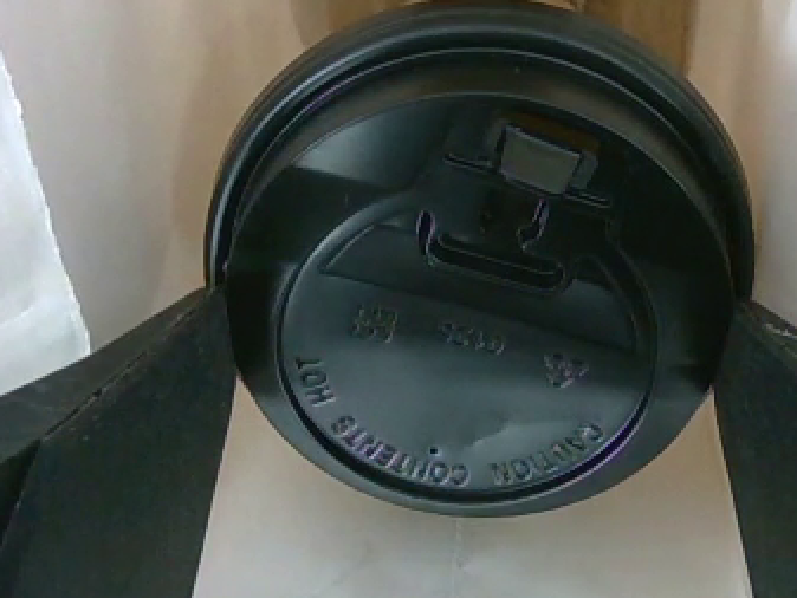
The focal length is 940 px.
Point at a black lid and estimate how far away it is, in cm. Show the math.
Location: (478, 223)
Edges: (211, 256), (750, 256)
Size in the image = 750 - 211 = 539 px
True size ≈ 8.4 cm
Depth = focal length × true size / size in the image = 940 × 8.4 / 539 = 14.6 cm
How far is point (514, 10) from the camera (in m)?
0.143
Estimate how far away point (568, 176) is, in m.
0.138
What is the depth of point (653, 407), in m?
0.145
